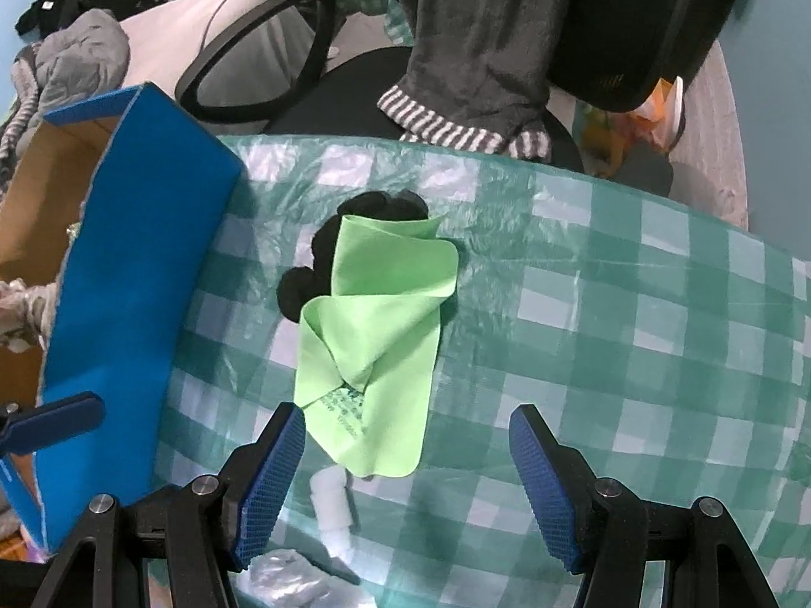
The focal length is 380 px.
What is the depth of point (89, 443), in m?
0.168
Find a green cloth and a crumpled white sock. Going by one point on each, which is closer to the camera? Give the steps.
Green cloth: pixel (373, 348), depth: about 18.6 cm
Crumpled white sock: pixel (324, 607), depth: about 16.1 cm
Depths: 16.1 < 18.6
Answer: crumpled white sock
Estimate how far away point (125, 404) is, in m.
0.200
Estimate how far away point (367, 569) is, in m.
0.196
